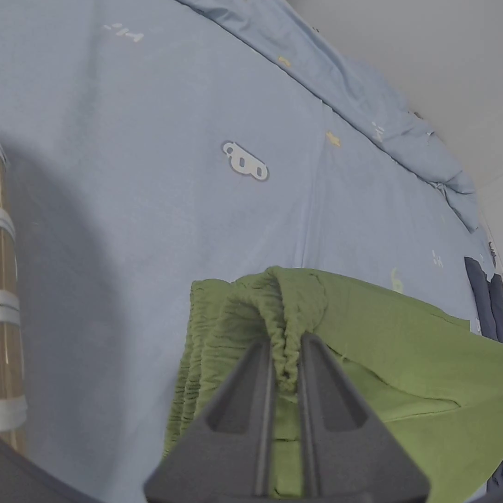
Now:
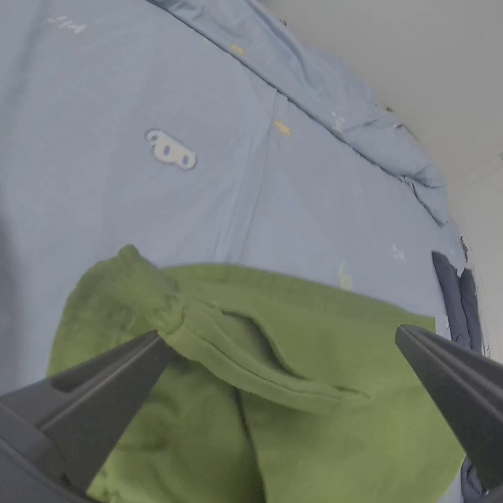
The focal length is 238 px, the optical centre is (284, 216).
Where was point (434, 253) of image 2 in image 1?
[467, 259]
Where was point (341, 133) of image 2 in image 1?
[381, 142]
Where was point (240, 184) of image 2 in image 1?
[307, 194]
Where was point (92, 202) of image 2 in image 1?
[184, 212]
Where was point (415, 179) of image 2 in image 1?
[447, 185]
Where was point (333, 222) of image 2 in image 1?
[383, 229]
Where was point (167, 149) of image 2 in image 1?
[242, 161]
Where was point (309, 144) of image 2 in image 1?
[356, 154]
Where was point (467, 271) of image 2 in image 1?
[497, 276]
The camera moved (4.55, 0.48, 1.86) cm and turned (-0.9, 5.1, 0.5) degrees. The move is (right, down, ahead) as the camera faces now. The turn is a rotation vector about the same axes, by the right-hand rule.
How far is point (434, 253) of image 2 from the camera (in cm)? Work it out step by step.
Same point in image 1: (467, 259)
Lens distortion: too large to triangulate
Depth ≈ 54.9 cm
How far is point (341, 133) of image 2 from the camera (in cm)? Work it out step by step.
Same point in image 1: (381, 142)
Lens distortion: too large to triangulate
Depth ≈ 47.2 cm
